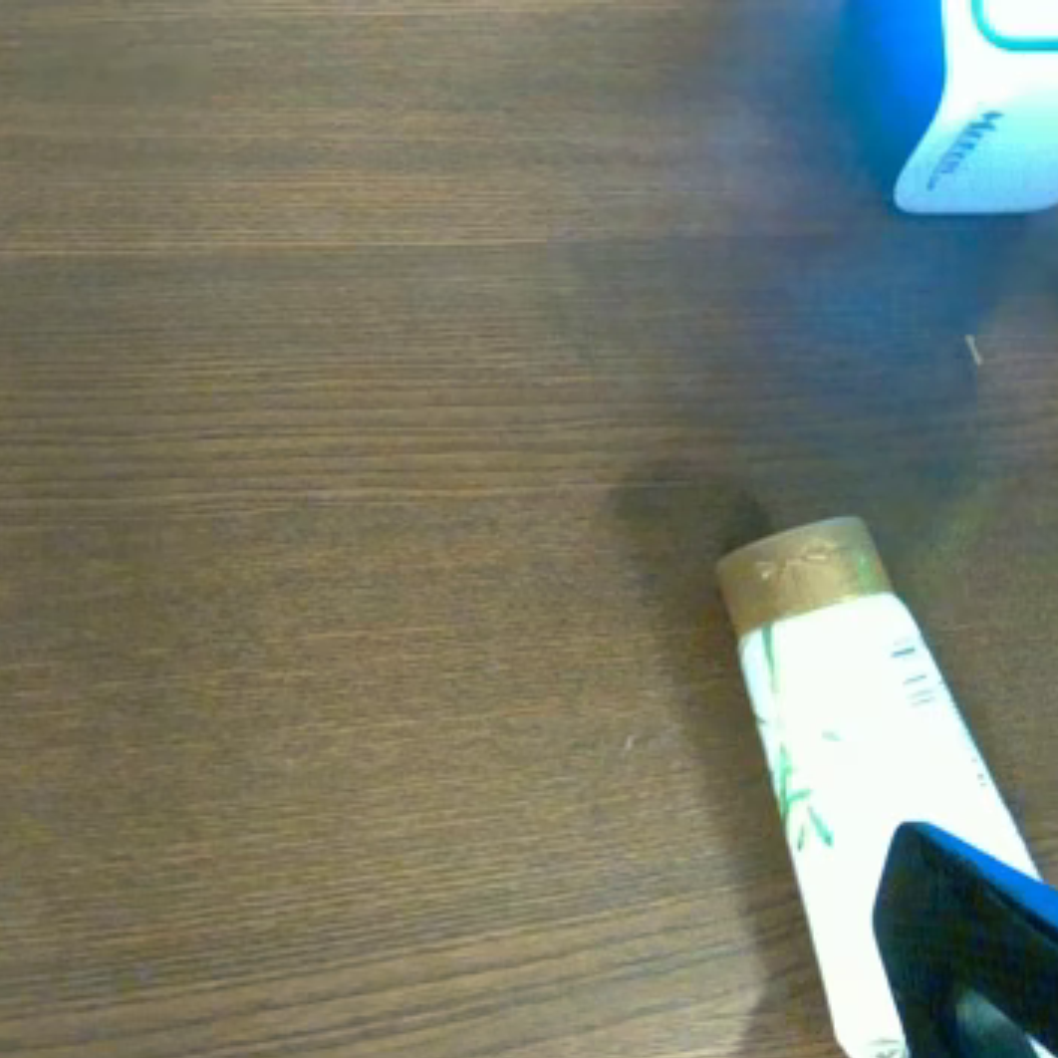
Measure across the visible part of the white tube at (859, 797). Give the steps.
Physical span: about 6.0 cm
Opposite edges: (783, 817), (983, 766)
Span in pixels = sqrt((983 - 783)^2 + (817 - 766)^2) = 206 px
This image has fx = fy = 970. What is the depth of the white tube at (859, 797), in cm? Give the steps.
Depth = focal length * physical span / span in pixels = 970 * 6.0 / 206 = 28.3 cm
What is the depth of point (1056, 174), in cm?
38.8
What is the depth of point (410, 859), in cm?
29.3
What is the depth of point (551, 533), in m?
0.336
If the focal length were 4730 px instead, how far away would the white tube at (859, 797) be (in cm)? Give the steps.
Depth = focal length * physical span / span in pixels = 4730 * 6.0 / 206 = 137.8 cm
